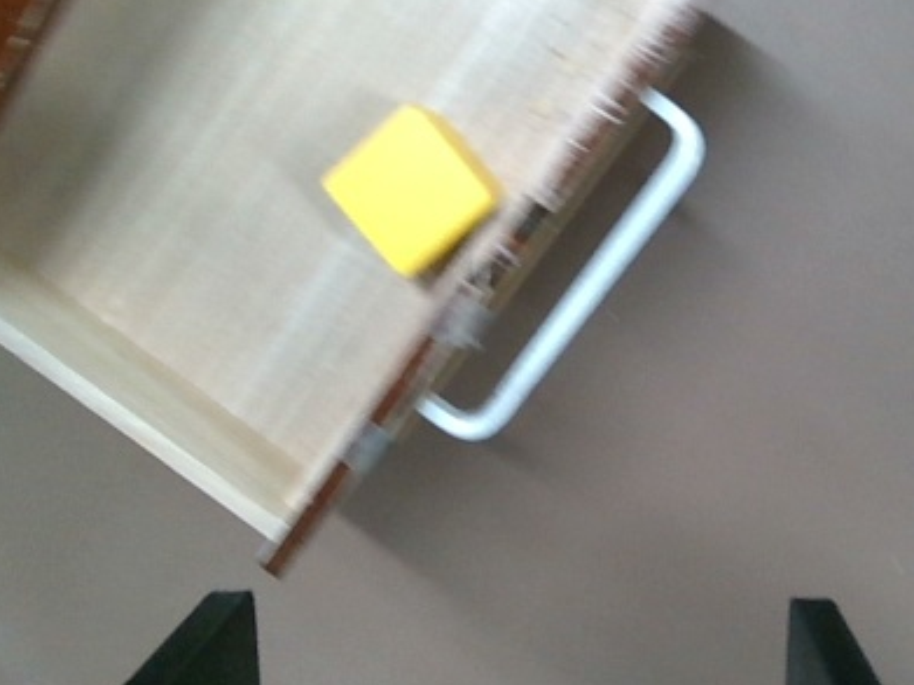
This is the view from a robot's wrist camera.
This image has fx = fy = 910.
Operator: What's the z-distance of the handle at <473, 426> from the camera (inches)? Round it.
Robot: Close to 15 in.
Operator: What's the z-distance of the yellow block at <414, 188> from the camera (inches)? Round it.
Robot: Close to 14 in.
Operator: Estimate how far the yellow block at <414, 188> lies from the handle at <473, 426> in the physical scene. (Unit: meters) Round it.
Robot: Just about 0.10 m.
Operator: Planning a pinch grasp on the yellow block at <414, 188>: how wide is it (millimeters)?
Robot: Somewhere near 54 mm.
